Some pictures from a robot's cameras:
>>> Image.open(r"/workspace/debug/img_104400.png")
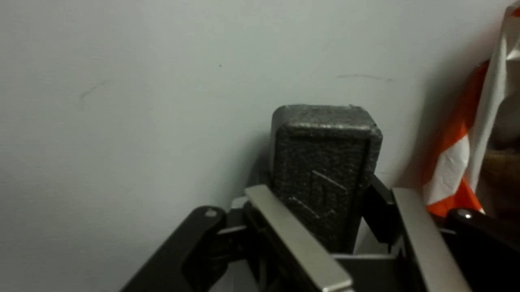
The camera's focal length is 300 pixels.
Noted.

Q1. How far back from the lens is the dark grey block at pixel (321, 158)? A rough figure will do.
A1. 6 inches

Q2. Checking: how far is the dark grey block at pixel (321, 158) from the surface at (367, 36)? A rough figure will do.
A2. 3 inches

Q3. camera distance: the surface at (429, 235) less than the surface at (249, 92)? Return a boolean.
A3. true

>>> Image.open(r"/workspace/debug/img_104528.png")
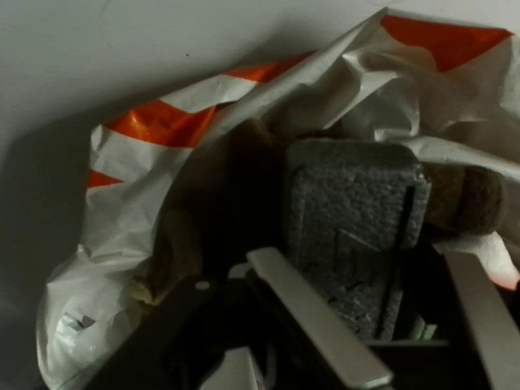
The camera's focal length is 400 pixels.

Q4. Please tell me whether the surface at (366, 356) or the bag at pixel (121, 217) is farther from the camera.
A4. the bag at pixel (121, 217)

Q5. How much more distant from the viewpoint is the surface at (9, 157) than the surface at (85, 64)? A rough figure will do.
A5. 2 inches

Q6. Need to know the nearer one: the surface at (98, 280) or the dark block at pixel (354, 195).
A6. the dark block at pixel (354, 195)

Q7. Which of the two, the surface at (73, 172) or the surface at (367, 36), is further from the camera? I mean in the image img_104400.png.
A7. the surface at (73, 172)

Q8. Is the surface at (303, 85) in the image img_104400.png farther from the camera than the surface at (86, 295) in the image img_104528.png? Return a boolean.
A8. false

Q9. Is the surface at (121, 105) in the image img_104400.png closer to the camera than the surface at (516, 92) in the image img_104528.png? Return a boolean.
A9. false

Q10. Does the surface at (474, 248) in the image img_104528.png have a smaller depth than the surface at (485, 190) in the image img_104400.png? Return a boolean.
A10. true

